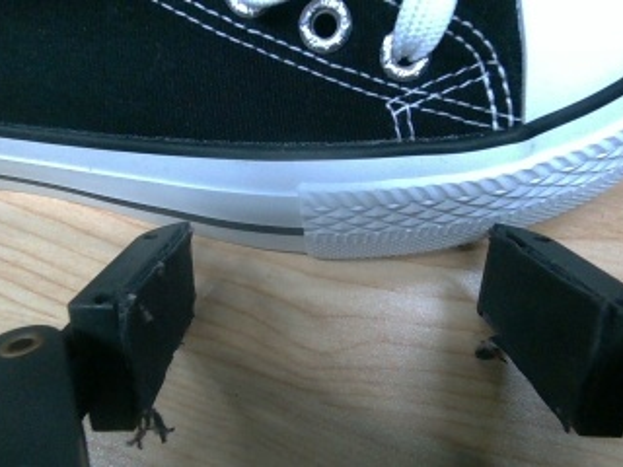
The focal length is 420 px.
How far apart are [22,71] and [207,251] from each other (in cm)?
5.7

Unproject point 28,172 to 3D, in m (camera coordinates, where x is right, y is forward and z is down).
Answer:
(-0.070, 0.101, -0.015)

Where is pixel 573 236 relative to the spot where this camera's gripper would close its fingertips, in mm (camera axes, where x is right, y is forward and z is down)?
(67, 4, -6)

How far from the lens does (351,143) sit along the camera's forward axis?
0.086 metres

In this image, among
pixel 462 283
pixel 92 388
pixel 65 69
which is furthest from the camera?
pixel 462 283

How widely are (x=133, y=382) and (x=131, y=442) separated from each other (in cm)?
3.5

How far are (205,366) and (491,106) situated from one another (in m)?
0.085

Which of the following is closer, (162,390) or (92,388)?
(92,388)

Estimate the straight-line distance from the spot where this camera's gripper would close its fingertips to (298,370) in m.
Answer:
0.030

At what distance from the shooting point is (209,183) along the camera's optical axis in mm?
90

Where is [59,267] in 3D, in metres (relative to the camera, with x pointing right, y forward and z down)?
(-0.066, 0.108, 0.009)

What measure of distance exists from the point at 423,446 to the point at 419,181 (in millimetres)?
57

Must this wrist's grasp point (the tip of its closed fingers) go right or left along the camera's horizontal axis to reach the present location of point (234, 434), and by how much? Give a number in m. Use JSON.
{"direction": "left", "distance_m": 0.021}

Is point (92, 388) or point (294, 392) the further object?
point (294, 392)

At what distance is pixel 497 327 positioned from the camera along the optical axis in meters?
0.087

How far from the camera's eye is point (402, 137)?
3.42 inches

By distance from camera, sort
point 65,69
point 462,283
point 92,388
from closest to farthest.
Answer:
point 92,388 → point 65,69 → point 462,283

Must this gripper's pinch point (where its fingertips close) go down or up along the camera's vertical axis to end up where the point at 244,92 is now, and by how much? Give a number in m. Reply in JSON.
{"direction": "up", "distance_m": 0.035}

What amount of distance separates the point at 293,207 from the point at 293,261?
0.079 feet

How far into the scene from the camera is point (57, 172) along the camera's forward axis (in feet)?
0.320

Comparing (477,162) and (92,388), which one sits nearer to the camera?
(92,388)

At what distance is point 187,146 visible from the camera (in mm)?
88

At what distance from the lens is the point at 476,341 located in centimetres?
10.3

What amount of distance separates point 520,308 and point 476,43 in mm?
54

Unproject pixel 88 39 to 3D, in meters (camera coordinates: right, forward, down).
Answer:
(-0.045, 0.083, -0.039)

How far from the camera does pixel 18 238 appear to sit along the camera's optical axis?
11.1 centimetres

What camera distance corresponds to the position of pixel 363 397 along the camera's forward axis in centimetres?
9.6
